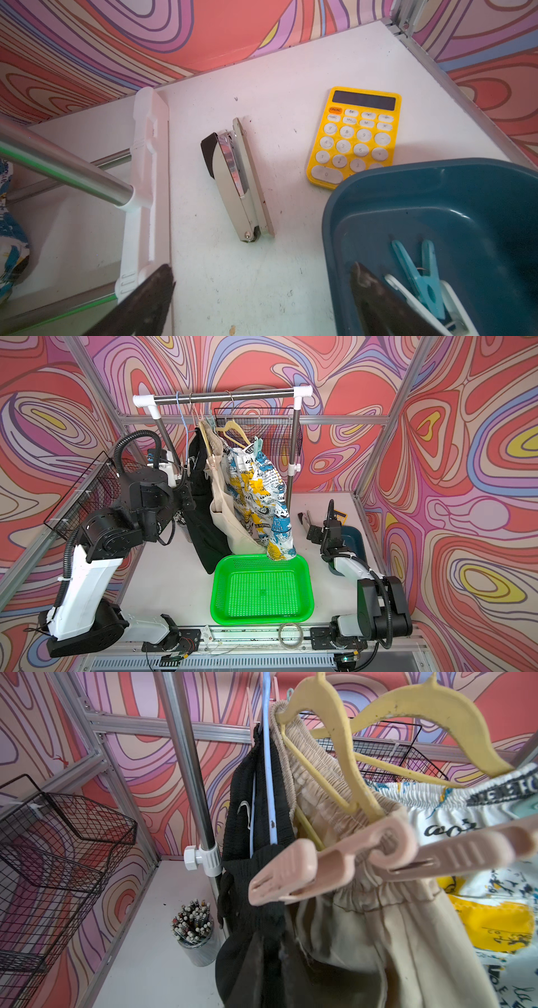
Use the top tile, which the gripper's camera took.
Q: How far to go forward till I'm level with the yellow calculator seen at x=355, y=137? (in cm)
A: 16.0 centimetres.
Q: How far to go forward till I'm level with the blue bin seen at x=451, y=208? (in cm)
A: 8.6 centimetres.
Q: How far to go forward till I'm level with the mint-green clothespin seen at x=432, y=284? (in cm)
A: 3.7 centimetres.
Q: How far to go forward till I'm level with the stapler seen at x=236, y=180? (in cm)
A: 12.9 centimetres.
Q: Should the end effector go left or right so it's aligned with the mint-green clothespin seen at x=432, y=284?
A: Right.
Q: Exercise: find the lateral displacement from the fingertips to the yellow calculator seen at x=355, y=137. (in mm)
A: 115 millimetres right.
